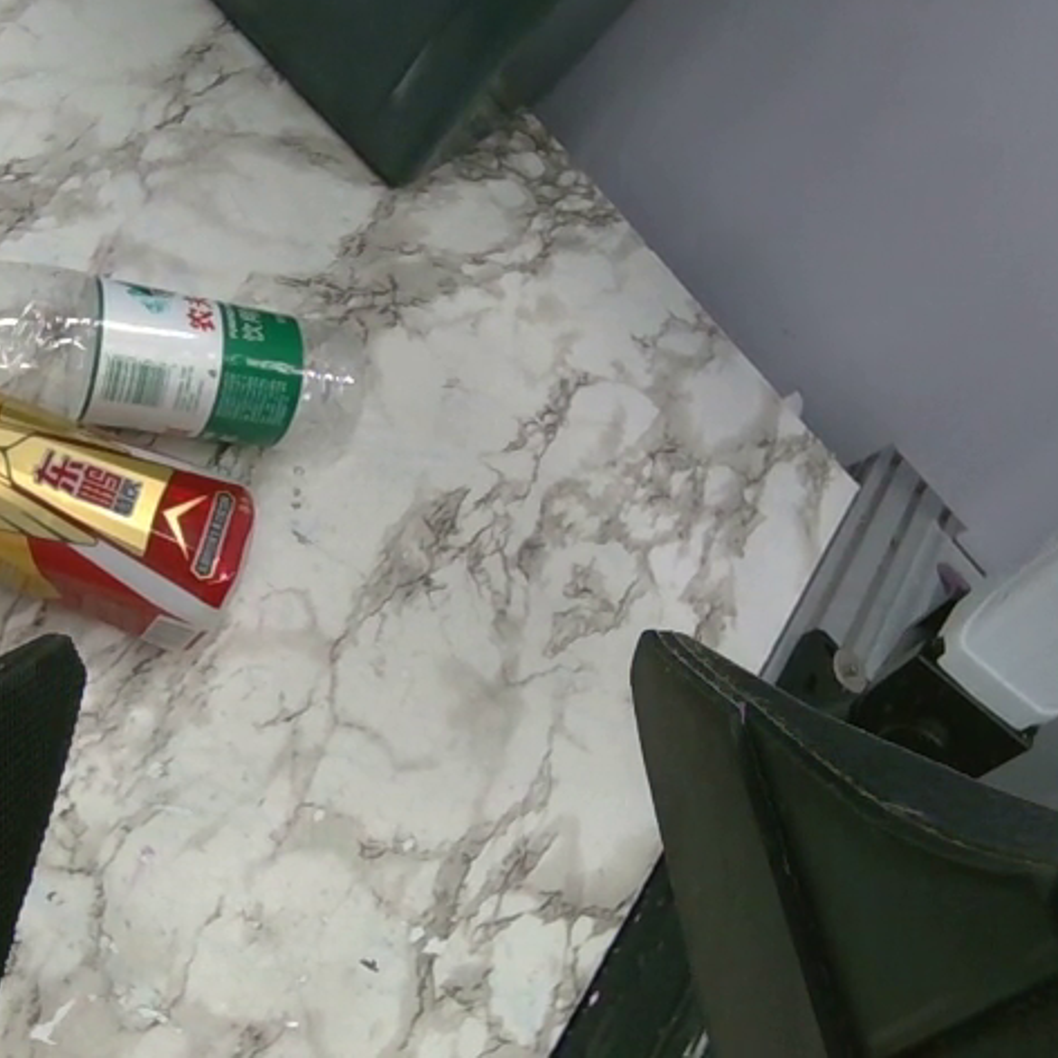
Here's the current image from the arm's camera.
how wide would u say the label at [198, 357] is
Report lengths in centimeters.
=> 5.8 centimeters or so.
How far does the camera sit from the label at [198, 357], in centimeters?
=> It's 41.5 centimeters away.
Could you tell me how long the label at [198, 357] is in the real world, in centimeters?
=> close to 8.8 centimeters
